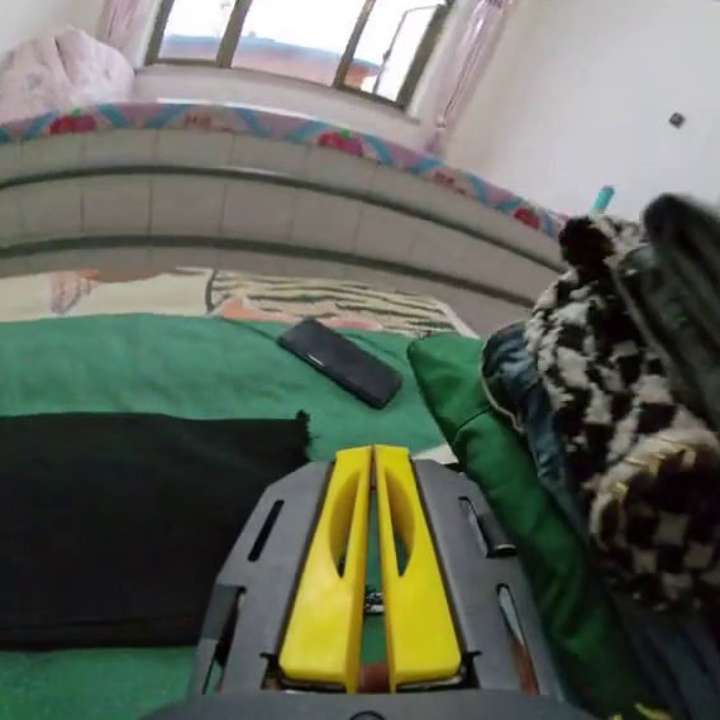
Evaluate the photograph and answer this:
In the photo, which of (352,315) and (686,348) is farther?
(352,315)

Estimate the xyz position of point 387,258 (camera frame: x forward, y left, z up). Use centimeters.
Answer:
(143.3, -10.6, 40.6)

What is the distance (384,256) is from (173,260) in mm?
767

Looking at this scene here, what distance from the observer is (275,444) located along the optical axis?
0.40 meters

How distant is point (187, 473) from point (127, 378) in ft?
0.65

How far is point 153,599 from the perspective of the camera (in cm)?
22.3

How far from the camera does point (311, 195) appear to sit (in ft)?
3.95

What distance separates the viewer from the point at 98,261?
3.394ft

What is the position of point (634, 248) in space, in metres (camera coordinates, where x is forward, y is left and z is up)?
(0.142, -0.128, 0.063)

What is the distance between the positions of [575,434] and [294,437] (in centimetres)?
32.8

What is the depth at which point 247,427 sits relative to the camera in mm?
407

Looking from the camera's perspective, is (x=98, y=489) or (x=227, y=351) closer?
(x=98, y=489)

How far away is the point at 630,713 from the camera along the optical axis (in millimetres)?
85

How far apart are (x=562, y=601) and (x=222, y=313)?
65.7 cm

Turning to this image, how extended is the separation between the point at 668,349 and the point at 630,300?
0.03m

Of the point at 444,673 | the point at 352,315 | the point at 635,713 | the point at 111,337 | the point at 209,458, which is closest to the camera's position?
the point at 444,673

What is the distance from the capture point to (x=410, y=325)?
2.744 ft

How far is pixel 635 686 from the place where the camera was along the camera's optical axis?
9.3cm

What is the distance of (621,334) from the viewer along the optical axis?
0.474ft

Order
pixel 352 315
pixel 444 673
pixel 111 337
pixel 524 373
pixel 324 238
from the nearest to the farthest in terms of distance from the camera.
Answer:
pixel 444 673, pixel 524 373, pixel 111 337, pixel 352 315, pixel 324 238

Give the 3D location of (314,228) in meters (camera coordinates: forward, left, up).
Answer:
(1.272, 0.161, 0.474)

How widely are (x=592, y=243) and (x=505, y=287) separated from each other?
5.546 feet

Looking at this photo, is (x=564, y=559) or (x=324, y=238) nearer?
(x=564, y=559)
